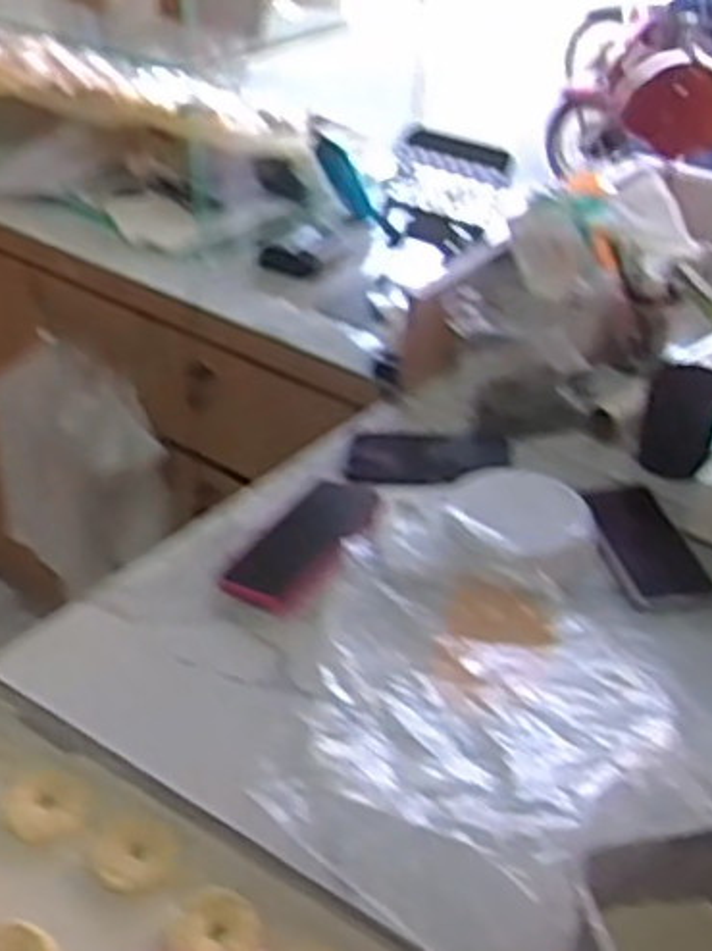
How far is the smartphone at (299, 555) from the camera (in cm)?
101.1
